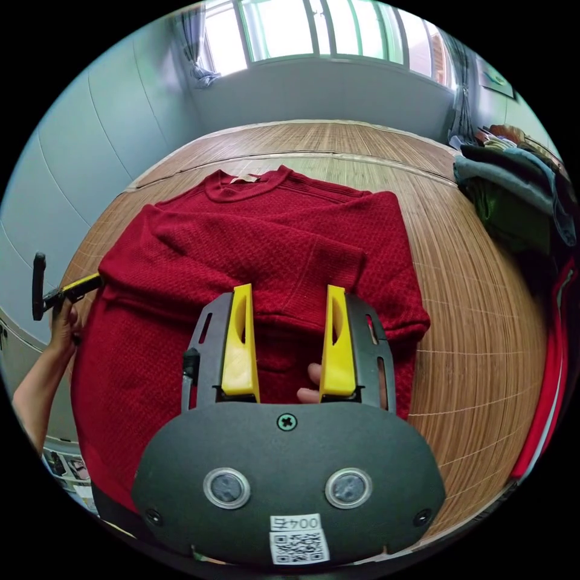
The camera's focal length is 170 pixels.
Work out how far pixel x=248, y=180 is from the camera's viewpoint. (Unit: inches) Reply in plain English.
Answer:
Its depth is about 13.5 inches.
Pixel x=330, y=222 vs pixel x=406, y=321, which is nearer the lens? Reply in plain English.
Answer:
Pixel x=406, y=321, by the look of it.
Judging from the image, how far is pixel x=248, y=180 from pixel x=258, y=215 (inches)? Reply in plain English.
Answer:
The distance is about 6.1 inches.
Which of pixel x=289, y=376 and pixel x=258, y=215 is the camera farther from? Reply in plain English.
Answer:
Probably pixel x=258, y=215.
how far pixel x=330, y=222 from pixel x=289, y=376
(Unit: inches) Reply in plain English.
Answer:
I get 8.6 inches.
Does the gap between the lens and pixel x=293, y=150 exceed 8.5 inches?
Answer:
Yes
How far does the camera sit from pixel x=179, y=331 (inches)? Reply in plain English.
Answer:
7.6 inches, roughly.
